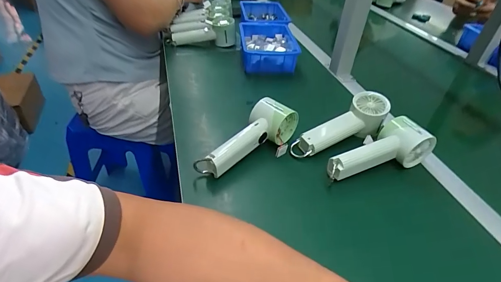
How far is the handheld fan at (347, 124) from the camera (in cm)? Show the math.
Edges: (299, 158), (384, 95)
Actual size ~ 18.5 cm
Size in pixels = sqrt((384 - 299)**2 + (158 - 95)**2) = 106 px
Focal length ~ 290 px
Distance = focal length * actual size / size in pixels = 290 * 18.5 / 106 = 50.6 cm
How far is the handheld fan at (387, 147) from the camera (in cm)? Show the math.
Edges: (333, 180), (420, 126)
Actual size ~ 16.4 cm
Size in pixels = sqrt((420 - 333)**2 + (180 - 126)**2) = 102 px
Distance = focal length * actual size / size in pixels = 290 * 16.4 / 102 = 46.6 cm
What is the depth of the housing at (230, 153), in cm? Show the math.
Edges: (215, 178), (289, 107)
Actual size ~ 16.4 cm
Size in pixels = sqrt((289 - 215)**2 + (178 - 107)**2) = 103 px
Distance = focal length * actual size / size in pixels = 290 * 16.4 / 103 = 46.2 cm
